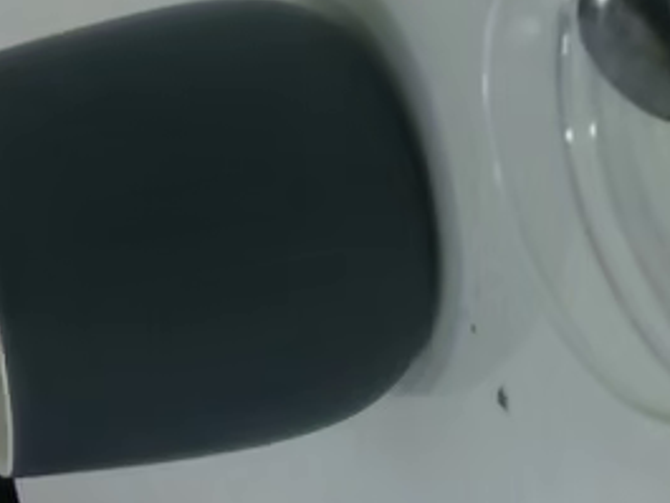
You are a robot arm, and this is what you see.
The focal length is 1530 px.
Input: Under 30 cm from the camera, the spot at (625, 367)? Yes or no?
Output: yes
Input: Please tell me the depth of the spot at (286, 142) as seen from the camera. Report lengths in cm.
Output: approx. 28.4 cm
Input: Give me the depth of the spot at (122, 127). Report lengths in cm.
Output: approx. 27.8 cm
Input: How far into the scene is the spot at (494, 478), counting from the camera? Report lengths in cm.
Output: approx. 30.4 cm
Input: Could you estimate how far the spot at (264, 352) is from the camera? Report lengths in cm.
Output: approx. 28.6 cm
Input: Tell me how far it is between the spot at (494, 478) and the spot at (511, 125). Report lengths in cm.
Output: approx. 7.8 cm
Input: Tell me the distance between the camera and the spot at (314, 304). Report lengths in cm.
Output: approx. 28.6 cm
